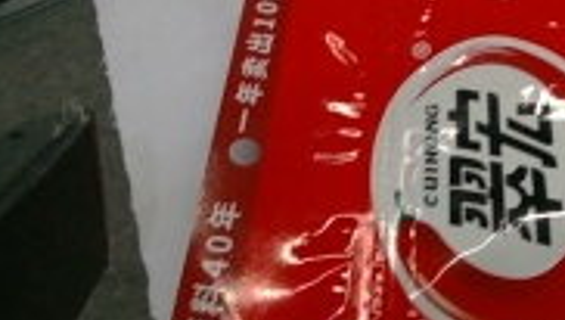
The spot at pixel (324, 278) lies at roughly 0.17 m from the camera.
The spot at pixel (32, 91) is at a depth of 1.16 m.
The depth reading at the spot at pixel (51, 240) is 0.08 m.
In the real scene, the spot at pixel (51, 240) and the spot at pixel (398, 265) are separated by 0.10 m, point to point.
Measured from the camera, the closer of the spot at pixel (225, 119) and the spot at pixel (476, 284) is the spot at pixel (476, 284).
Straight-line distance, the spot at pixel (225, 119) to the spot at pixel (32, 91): 1.06 m.
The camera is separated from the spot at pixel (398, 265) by 0.16 m.
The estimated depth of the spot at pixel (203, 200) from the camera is 0.18 m.
